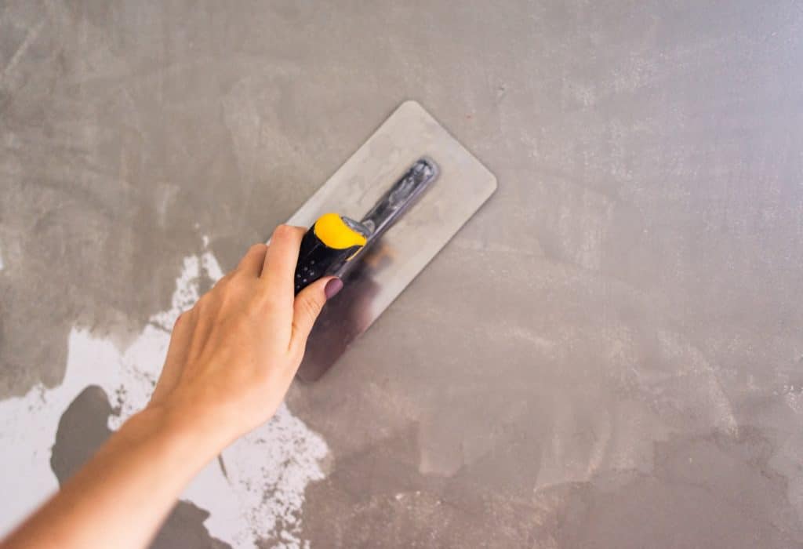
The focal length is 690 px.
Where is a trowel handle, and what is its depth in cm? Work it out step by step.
Position in the image: (328, 248)
Edge pixels: (294, 281), (355, 220)
Apparent span = √((355 − 294)² + (281 − 220)²) = 86 px
Actual span ≈ 6.3 cm
Distance = focal length × actual span ÷ apparent span = 690 × 6.3 ÷ 86 = 50.5 cm
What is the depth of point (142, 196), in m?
0.626
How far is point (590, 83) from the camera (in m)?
0.604
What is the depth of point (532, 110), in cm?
60.4
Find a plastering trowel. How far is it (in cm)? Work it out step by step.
Position in the image: (381, 202)
Edge pixels: (299, 376), (441, 128)
Apparent span = √((441 − 299)² + (376 − 128)²) = 286 px
Actual span ≈ 24.6 cm
Distance = focal length × actual span ÷ apparent span = 690 × 24.6 ÷ 286 = 59.3 cm
